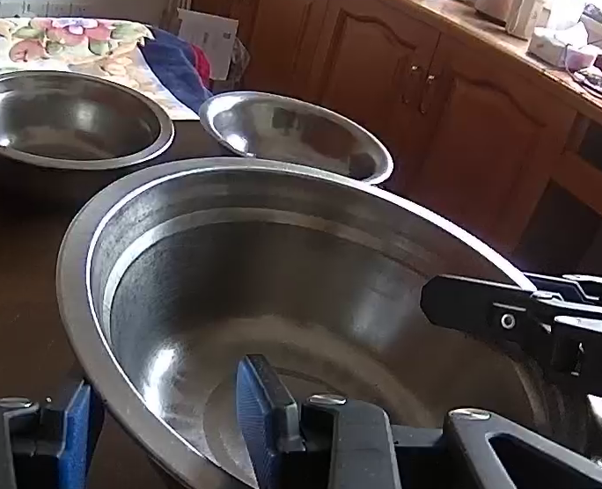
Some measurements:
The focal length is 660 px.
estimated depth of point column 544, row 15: 146.6 centimeters
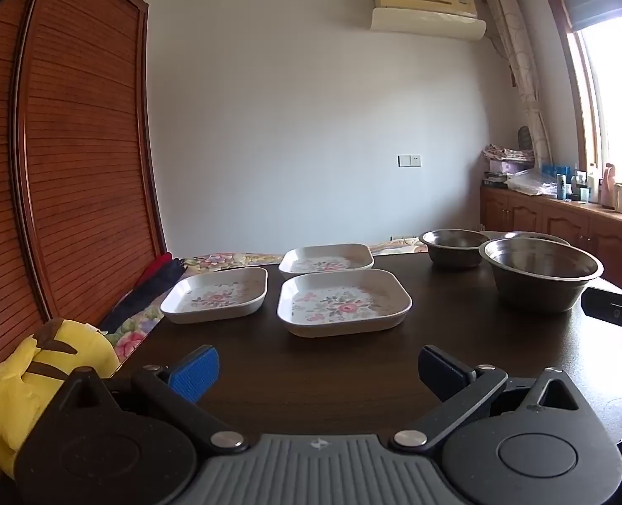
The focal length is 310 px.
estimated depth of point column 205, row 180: 220.1 centimeters
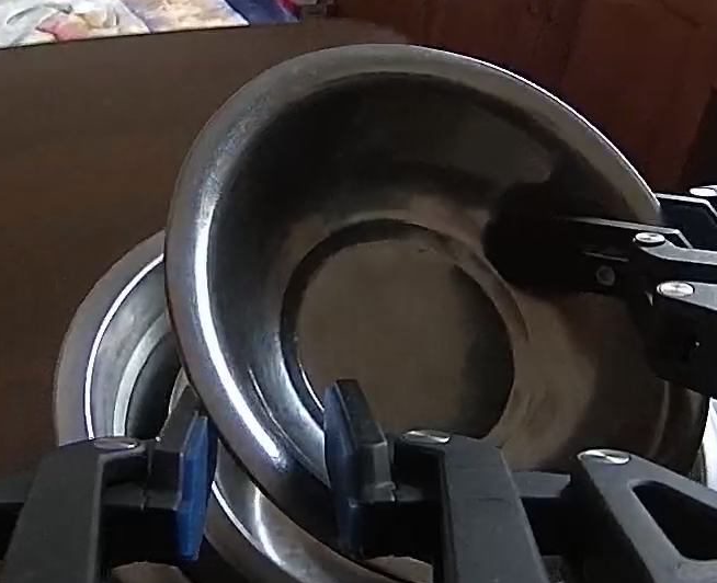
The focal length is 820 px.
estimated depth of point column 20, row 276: 29.5 centimeters
